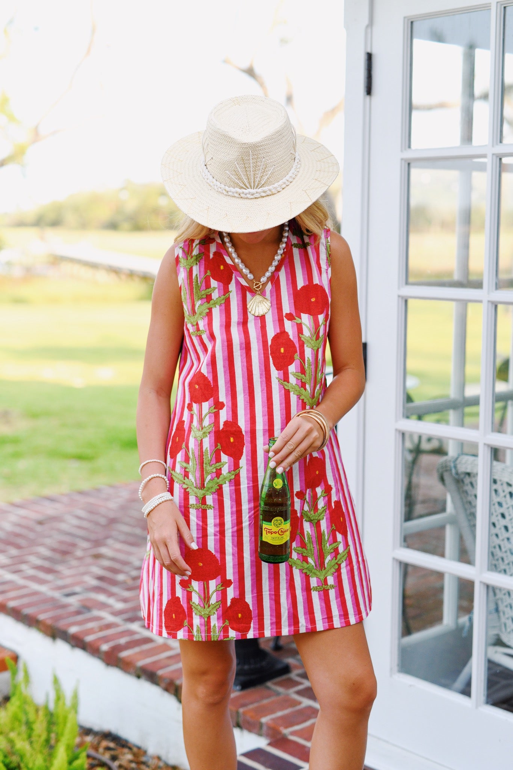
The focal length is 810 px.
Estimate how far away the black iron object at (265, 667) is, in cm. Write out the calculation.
Endpoints: (236, 667), (290, 667)
True size: about 20.1 cm
Apparent size = 290 - 236 = 54 px
Depth = focal length * true size / apparent size = 810 * 20.1 / 54 = 301.5 cm
